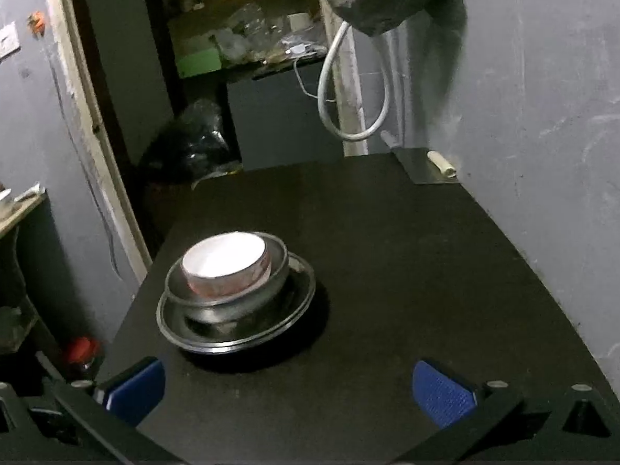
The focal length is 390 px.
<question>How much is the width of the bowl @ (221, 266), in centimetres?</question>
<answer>8.0</answer>
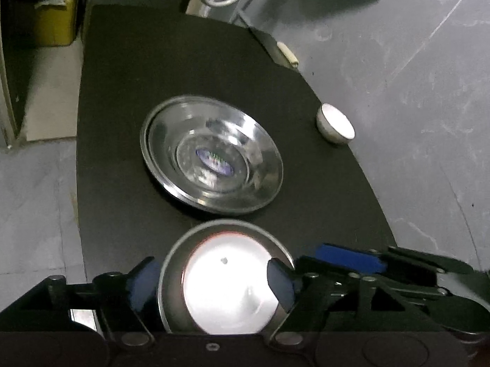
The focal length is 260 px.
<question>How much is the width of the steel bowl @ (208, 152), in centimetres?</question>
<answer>16.1</answer>
